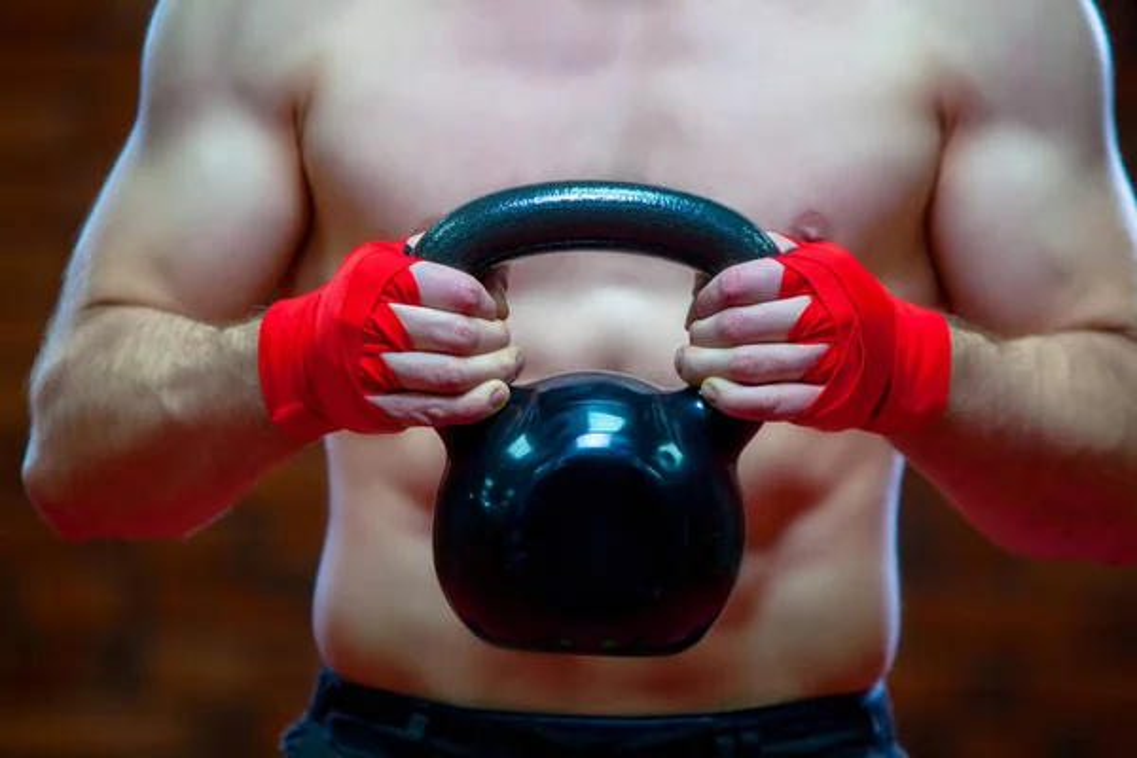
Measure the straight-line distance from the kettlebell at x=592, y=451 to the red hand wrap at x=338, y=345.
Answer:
Roughly 0.17 metres in a straight line.
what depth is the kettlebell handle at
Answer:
Its depth is about 1.46 metres.
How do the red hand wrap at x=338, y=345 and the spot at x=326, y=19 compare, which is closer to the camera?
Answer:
It's the red hand wrap at x=338, y=345.
